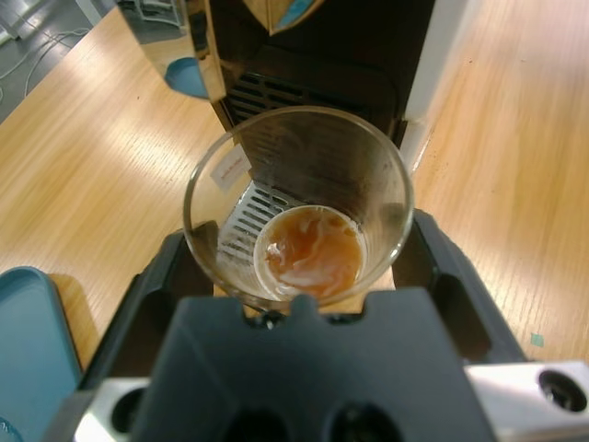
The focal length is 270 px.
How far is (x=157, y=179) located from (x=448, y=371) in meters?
0.249

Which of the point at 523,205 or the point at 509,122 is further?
the point at 509,122

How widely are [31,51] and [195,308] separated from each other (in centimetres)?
266.7

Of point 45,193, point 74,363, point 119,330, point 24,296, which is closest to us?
point 119,330

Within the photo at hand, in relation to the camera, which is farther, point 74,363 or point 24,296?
point 24,296

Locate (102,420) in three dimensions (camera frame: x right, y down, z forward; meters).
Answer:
(-0.035, 0.032, 0.048)

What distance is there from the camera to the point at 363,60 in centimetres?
7.4

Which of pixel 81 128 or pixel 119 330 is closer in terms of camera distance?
pixel 119 330

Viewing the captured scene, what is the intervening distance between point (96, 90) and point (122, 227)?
0.579 feet

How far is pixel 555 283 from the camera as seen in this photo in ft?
0.546

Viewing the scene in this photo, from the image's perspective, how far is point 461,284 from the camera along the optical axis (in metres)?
0.072

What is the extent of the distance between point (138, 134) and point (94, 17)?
1.472m

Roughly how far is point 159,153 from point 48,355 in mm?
175

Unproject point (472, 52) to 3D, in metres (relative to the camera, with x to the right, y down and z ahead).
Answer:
(0.153, -0.166, 0.240)

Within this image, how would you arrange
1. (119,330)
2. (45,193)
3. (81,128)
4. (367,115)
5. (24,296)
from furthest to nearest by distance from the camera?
(81,128) > (45,193) > (24,296) > (367,115) > (119,330)

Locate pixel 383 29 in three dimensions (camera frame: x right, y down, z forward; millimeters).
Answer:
(20, -50, 65)

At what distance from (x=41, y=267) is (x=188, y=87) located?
24.3 centimetres

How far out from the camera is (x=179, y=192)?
0.737 ft

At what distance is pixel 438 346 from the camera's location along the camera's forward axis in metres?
0.047

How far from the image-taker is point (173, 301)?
8.1 cm

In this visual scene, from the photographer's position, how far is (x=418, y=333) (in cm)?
5.0

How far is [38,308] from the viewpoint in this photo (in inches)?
7.90

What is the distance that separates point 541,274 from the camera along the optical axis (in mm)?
169
